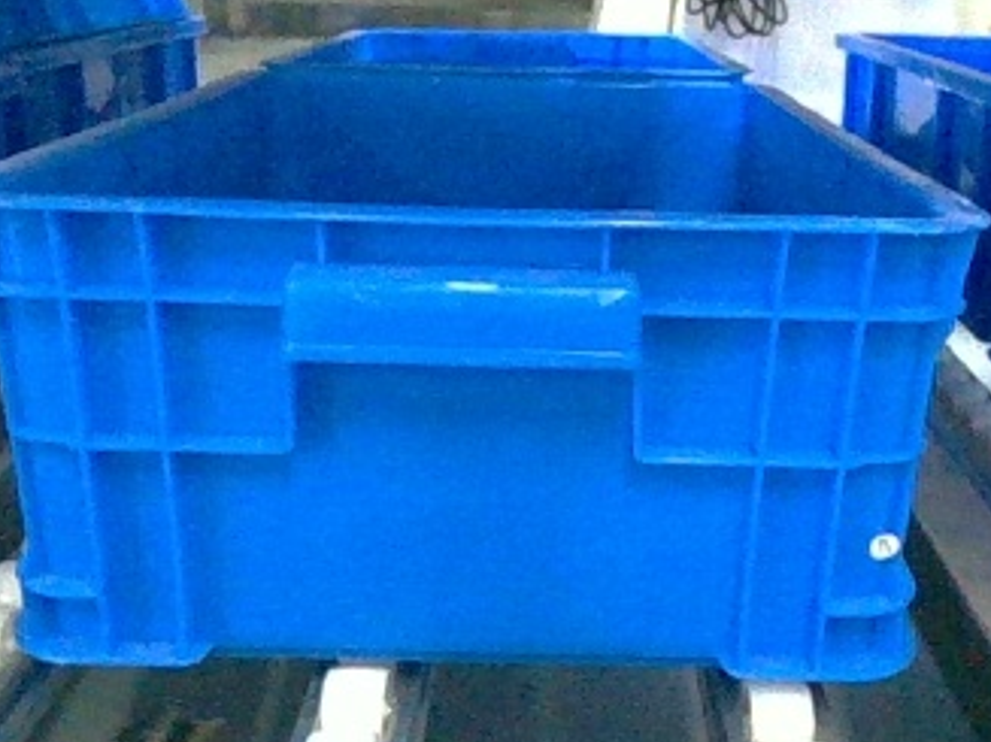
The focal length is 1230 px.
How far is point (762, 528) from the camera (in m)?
0.404
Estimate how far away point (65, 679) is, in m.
0.452
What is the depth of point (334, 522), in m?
0.404
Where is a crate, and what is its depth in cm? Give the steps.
Position in the image: (401, 364)
Edge pixels: (1, 361), (928, 379)
Apparent size = sqrt((928 - 1)^2 + (379 - 361)^2) = 927 px
Physical size: about 29.1 cm
Depth = focal length * physical size / apparent size = 1230 * 29.1 / 927 = 38.6 cm
